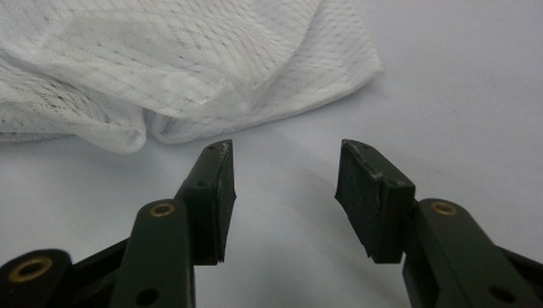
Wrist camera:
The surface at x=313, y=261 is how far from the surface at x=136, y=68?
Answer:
~4.6 in
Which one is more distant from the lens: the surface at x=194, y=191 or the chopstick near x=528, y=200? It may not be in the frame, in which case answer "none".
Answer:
none
